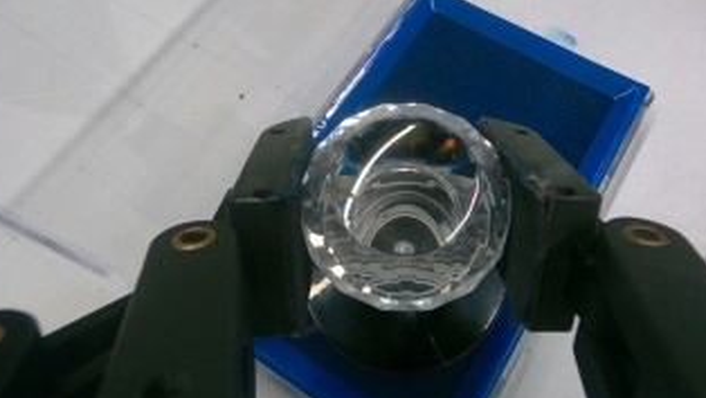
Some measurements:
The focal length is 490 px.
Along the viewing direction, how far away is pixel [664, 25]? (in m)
0.177
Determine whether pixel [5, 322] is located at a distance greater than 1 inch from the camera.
yes
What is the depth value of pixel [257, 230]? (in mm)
81
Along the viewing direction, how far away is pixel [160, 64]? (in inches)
7.3
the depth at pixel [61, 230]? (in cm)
16.3
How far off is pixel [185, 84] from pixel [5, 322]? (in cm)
13.3
